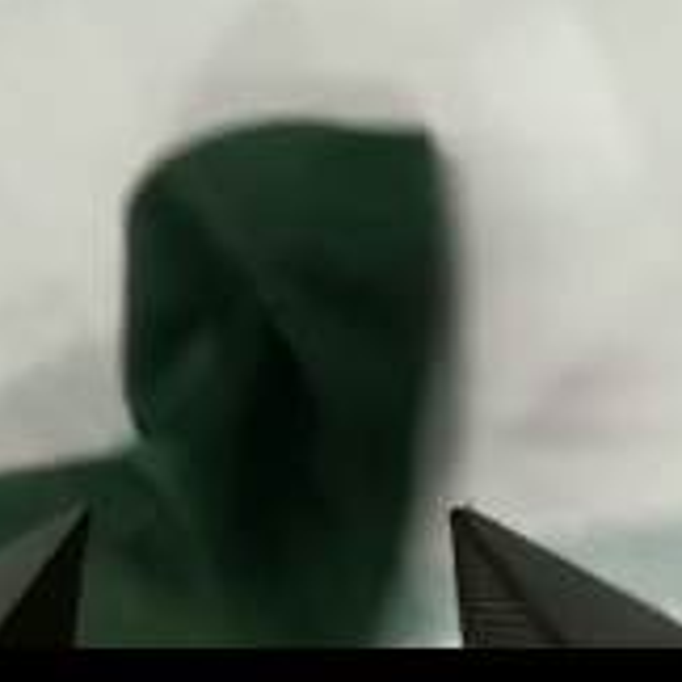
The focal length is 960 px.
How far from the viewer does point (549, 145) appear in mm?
159

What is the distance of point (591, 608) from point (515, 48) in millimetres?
88

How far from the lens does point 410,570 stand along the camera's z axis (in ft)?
0.679

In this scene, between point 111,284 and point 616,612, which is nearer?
point 616,612

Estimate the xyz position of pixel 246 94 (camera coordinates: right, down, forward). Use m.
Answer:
(-0.018, -0.047, 0.182)

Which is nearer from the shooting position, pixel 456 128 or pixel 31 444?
pixel 456 128

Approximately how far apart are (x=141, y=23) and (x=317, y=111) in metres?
0.042

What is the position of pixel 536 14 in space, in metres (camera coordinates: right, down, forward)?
(0.030, -0.051, 0.154)

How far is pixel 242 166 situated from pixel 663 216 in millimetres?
77

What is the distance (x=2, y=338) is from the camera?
0.784ft

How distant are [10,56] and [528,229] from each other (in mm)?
120

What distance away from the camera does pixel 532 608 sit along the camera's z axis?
159 mm

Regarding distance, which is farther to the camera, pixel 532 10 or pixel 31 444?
pixel 31 444

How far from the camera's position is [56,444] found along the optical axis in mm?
245

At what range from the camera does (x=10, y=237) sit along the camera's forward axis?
0.226 m

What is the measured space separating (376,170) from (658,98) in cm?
4.9

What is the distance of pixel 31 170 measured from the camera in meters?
0.215

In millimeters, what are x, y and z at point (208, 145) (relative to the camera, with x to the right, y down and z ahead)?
(-26, -39, 189)

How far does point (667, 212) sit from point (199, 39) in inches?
3.55

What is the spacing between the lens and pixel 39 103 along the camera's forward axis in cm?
20.7

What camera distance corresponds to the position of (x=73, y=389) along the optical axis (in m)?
0.233
